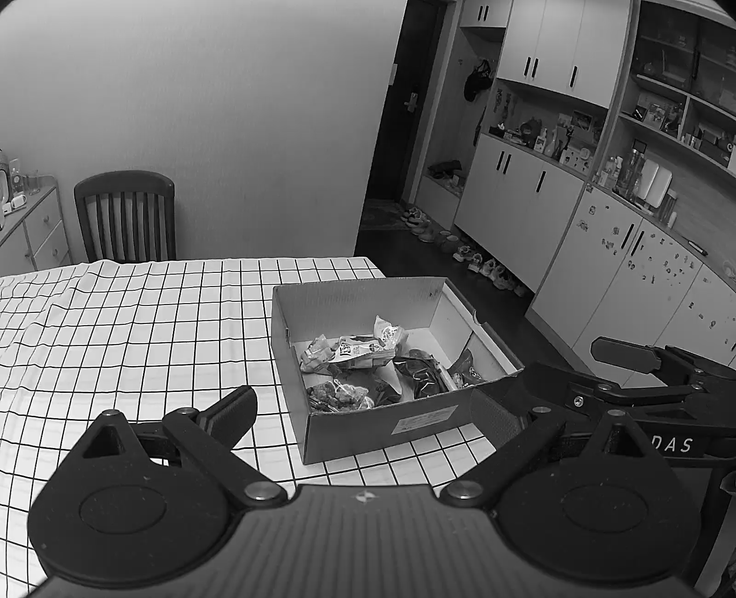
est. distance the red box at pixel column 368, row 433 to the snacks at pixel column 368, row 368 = 9.2 cm.
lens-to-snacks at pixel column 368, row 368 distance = 41.2 cm.
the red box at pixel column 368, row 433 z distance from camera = 33.9 cm.
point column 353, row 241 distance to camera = 148.6 cm.
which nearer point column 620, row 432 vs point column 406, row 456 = Point column 620, row 432.
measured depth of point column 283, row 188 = 121.6 cm.
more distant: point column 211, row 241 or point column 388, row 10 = Point column 211, row 241.
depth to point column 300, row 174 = 120.5 cm.
